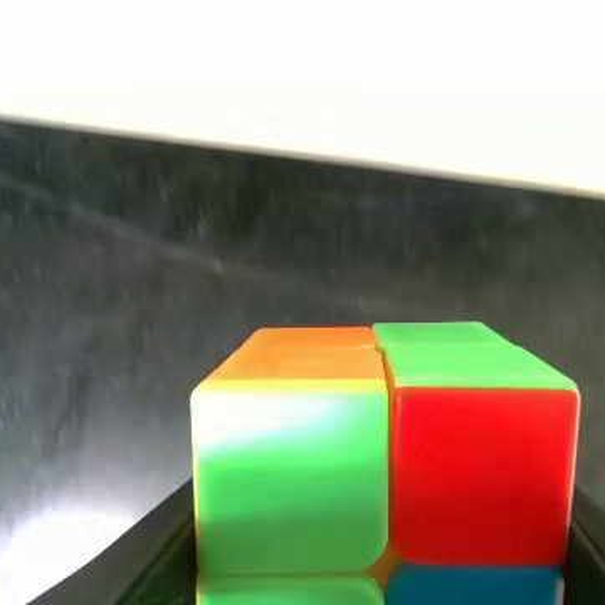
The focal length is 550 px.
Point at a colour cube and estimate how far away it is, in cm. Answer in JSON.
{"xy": [385, 434], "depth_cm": 7.3}
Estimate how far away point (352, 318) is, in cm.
25.8
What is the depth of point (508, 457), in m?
0.074
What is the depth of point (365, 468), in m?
0.073
